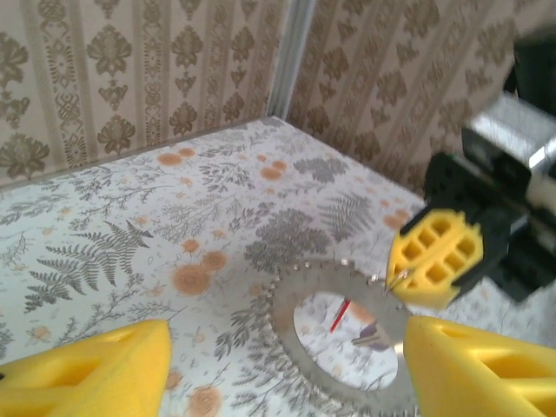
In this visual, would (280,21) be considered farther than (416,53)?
Yes

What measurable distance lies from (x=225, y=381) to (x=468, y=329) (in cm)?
29.6

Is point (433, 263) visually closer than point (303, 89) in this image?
Yes

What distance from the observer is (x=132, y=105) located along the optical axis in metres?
0.57

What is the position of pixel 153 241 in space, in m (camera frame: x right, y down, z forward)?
(-0.166, 0.043, 0.439)

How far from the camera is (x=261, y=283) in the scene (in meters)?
0.43

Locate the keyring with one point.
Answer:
[291,326]

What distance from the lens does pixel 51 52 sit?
1.447ft

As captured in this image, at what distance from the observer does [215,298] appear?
1.292 ft

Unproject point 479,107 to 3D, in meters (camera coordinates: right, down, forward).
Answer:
(0.364, -0.186, 0.613)

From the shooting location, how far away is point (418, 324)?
0.09 meters

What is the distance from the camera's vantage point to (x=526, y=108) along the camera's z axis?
163 millimetres

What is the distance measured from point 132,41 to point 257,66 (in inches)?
12.22

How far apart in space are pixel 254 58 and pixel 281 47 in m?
0.09

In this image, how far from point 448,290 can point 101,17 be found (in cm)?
54.0

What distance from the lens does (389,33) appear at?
0.66 meters

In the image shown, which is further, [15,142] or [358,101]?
[358,101]

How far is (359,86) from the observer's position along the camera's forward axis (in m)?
0.74
